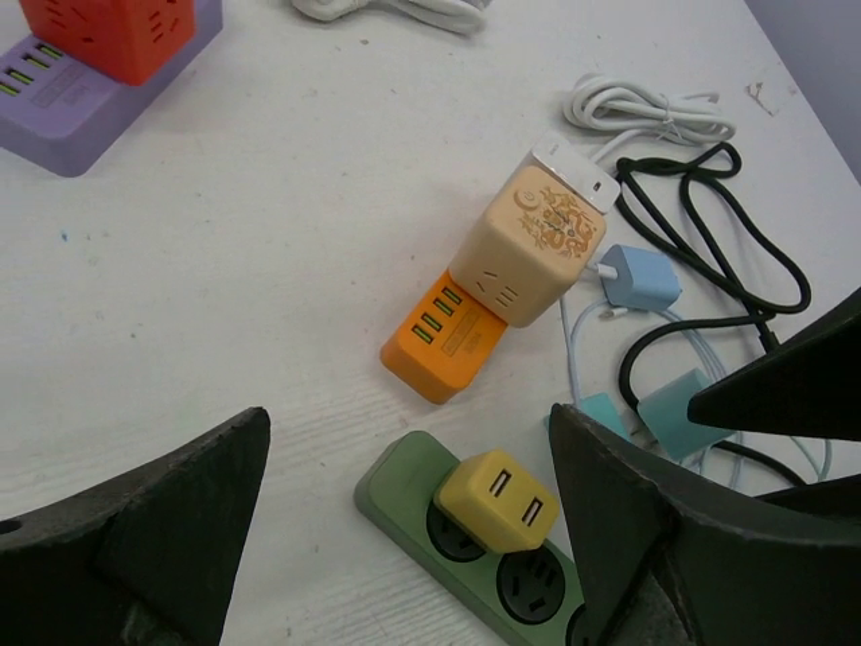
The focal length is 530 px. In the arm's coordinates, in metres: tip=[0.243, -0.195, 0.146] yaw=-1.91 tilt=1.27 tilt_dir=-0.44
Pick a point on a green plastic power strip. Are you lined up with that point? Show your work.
Green plastic power strip: at (396, 491)
Where the gripper would land if lowered straight down: (332, 478)
Gap right in the image ~ 0.026 m
Gap up in the image ~ -0.009 m
Image right, in the arm's axes = (cos(yaw), sin(yaw)) = (cos(-1.91), sin(-1.91)) = (-0.333, -0.943)
Image up, in the arm's axes = (-sin(yaw), cos(yaw)) = (0.943, -0.333)
Move = gap right * image right + gap up * image up = 0.026 * (-0.333, -0.943) + (-0.009) * (0.943, -0.333) = (-0.017, -0.022) m
Goal = tip + move = (0.243, -0.195) + (-0.017, -0.022) = (0.226, -0.217) m
Distance to move = sqrt((-0.017)**2 + (-0.022)**2) = 0.028 m
Lined up (within 0.02 m)? 0.028 >= 0.02, so no
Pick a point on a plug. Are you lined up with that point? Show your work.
Plug: at (491, 497)
Where the gripper would land if lowered straight down: (332, 478)
Gap right in the image ~ 0.054 m
Gap up in the image ~ -0.015 m
Image right, in the arm's axes = (cos(yaw), sin(yaw)) = (cos(-1.91), sin(-1.91)) = (-0.333, -0.943)
Image up, in the arm's axes = (-sin(yaw), cos(yaw)) = (0.943, -0.333)
Move = gap right * image right + gap up * image up = 0.054 * (-0.333, -0.943) + (-0.015) * (0.943, -0.333) = (-0.032, -0.046) m
Goal = tip + move = (0.243, -0.195) + (-0.032, -0.046) = (0.211, -0.241) m
Distance to move = sqrt((-0.032)**2 + (-0.046)**2) = 0.056 m
Lined up (within 0.02 m)? 0.056 >= 0.02, so no
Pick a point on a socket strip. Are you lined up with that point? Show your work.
Socket strip: at (63, 113)
Where the gripper would land if lowered straight down: (332, 478)
Gap right in the image ~ -0.152 m
Gap up in the image ~ 0.163 m
Image right, in the arm's axes = (cos(yaw), sin(yaw)) = (cos(-1.91), sin(-1.91)) = (-0.333, -0.943)
Image up, in the arm's axes = (-sin(yaw), cos(yaw)) = (0.943, -0.333)
Move = gap right * image right + gap up * image up = -0.152 * (-0.333, -0.943) + 0.163 * (0.943, -0.333) = (0.204, 0.089) m
Goal = tip + move = (0.243, -0.195) + (0.204, 0.089) = (0.447, -0.106) m
Distance to move = sqrt(0.204**2 + 0.089**2) = 0.223 m
Lined up (within 0.02 m)? 0.223 >= 0.02, so no
